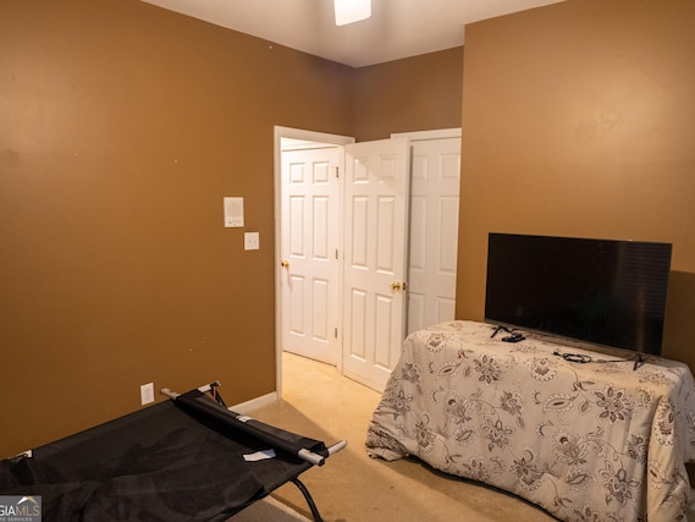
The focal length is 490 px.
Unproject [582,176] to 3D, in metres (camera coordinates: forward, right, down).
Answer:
(2.68, 1.30, -0.47)

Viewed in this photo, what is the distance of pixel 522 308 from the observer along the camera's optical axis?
2705 millimetres

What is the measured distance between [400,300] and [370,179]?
3.22ft

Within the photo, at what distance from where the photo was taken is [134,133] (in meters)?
2.80

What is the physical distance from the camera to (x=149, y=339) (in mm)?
2965

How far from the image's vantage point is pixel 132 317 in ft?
9.41

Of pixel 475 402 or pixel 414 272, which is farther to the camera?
pixel 414 272

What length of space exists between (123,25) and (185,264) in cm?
139

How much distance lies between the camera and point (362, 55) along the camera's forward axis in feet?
12.3

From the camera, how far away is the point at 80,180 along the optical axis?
102 inches

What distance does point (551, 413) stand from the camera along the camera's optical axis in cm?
230

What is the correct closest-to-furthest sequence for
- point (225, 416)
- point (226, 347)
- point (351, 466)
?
point (225, 416)
point (351, 466)
point (226, 347)

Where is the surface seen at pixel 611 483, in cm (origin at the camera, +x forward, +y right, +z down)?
(211, 115, 97)

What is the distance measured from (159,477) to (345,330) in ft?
8.01

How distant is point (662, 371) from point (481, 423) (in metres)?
0.88

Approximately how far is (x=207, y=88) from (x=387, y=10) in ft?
3.99

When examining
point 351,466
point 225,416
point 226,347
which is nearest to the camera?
point 225,416

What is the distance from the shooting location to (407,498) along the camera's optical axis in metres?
2.54

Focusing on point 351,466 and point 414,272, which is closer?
point 351,466

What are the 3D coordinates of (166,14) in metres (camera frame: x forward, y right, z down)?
(2.87, -1.06, -1.45)

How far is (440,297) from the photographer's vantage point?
145 inches

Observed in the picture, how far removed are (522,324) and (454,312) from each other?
70 cm
